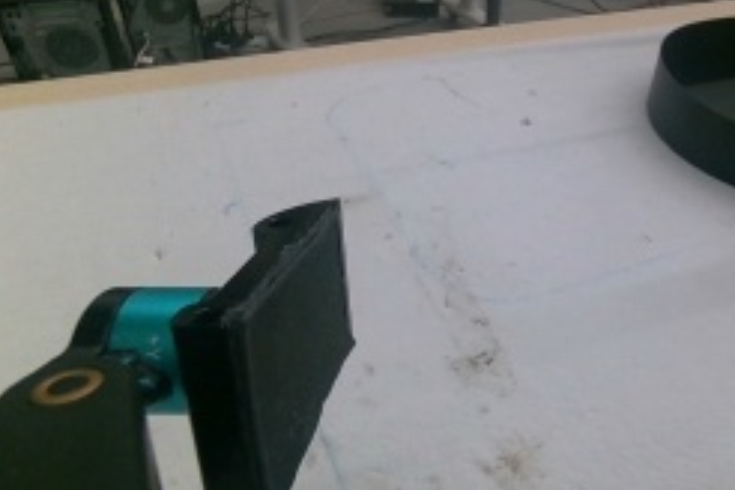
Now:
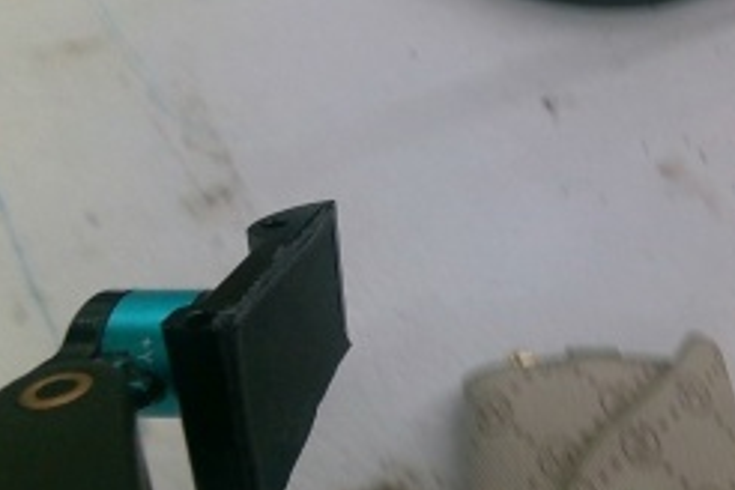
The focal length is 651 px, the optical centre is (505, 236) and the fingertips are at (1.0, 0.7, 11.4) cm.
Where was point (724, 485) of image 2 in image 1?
out of view
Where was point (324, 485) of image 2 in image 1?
out of view
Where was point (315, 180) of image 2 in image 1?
[567, 351]
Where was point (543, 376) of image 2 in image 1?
out of view
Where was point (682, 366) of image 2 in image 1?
out of view
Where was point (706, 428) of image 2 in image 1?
out of view
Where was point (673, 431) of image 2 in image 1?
out of view
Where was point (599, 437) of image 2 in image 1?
out of view
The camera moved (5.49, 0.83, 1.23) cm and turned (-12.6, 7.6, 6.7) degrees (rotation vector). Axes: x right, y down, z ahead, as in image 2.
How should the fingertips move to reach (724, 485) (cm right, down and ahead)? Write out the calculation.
Match in image 1: out of view, so can't triangulate
Estimated depth: about 14.0 cm
Right of the camera = (x - centre x) * depth / focal length = (724 - 505) * 14.0 / 651 = 4.7 cm
Down from the camera = (y - centre y) * depth / focal length = (485 - 236) * 14.0 / 651 = 5.4 cm
Offset = (right, down, depth) - fingertips = (4.7, 5.4, 14.0) - (1.0, 0.7, 11.4) = (3.7, 4.7, 2.6) cm
Between the fingers? no
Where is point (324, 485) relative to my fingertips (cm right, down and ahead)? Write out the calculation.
Match in image 1: out of view, so can't triangulate
Estimated depth: about 15.0 cm
Right of the camera = (x - centre x) * depth / focal length = (324 - 505) * 15.0 / 651 = -4.2 cm
Down from the camera = (y - centre y) * depth / focal length = (485 - 236) * 15.0 / 651 = 5.7 cm
Offset = (right, down, depth) - fingertips = (-4.2, 5.7, 15.0) - (1.0, 0.7, 11.4) = (-5.2, 5.0, 3.6) cm
Between the fingers? no
